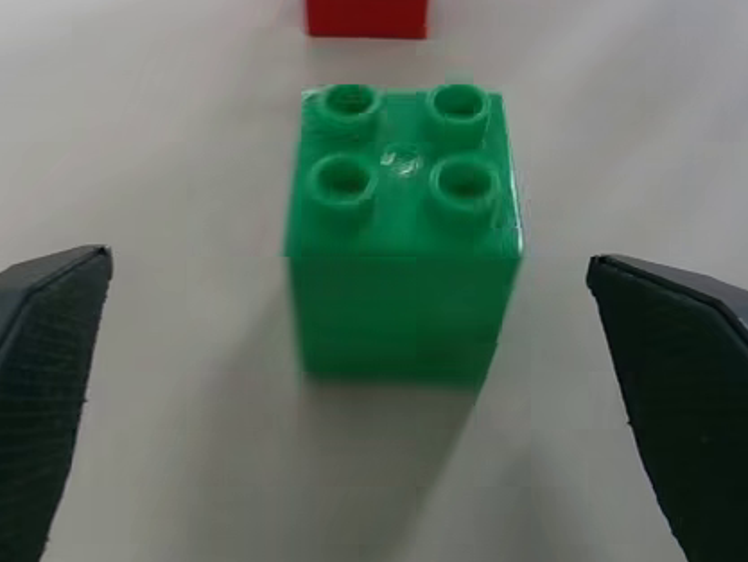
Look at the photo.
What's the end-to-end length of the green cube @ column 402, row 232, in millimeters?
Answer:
47
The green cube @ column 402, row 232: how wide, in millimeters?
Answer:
31
